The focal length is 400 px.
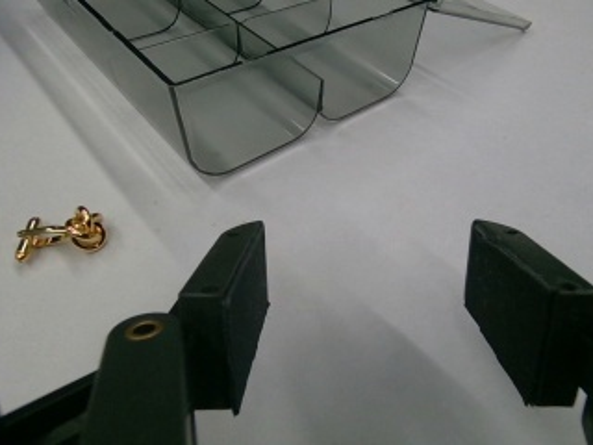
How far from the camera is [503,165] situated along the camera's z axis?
17.0 centimetres

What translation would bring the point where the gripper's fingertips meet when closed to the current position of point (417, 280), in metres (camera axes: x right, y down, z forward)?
(0.022, 0.011, 0.020)

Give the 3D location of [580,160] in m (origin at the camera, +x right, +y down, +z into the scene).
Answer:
(0.131, -0.029, 0.174)

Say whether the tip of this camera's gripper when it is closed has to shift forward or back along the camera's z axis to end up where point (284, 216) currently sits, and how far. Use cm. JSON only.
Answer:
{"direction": "forward", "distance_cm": 3.8}

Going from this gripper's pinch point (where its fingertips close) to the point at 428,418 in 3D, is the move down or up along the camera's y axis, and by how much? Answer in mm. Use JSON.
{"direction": "down", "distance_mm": 44}

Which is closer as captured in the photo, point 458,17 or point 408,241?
point 408,241

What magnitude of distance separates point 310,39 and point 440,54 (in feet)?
0.403

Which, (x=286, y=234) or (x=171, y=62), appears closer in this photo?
(x=286, y=234)

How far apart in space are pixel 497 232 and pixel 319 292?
0.197 ft

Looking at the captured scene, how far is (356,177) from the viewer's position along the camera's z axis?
16.2 cm

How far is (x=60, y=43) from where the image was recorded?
0.222 metres

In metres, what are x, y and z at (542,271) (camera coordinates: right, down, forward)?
(0.044, 0.009, 0.069)

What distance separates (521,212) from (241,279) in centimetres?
12.7

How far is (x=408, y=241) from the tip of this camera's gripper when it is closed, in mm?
38

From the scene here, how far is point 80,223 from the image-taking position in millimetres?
135

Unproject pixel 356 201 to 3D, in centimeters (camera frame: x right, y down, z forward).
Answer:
(2.4, -0.8, 15.4)

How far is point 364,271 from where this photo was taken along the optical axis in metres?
0.134

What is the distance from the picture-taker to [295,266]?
5.31 inches

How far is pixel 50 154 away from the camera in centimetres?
16.8

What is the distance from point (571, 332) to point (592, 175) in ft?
0.458

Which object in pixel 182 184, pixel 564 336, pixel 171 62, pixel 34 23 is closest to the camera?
pixel 564 336

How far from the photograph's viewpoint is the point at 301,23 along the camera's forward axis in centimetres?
21.1

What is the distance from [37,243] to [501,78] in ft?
0.755

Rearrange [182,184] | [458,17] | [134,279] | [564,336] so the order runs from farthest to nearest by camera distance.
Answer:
[458,17]
[182,184]
[134,279]
[564,336]

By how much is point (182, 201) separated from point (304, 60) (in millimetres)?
68

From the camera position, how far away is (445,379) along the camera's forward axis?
0.111m

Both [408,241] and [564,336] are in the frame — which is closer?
[564,336]
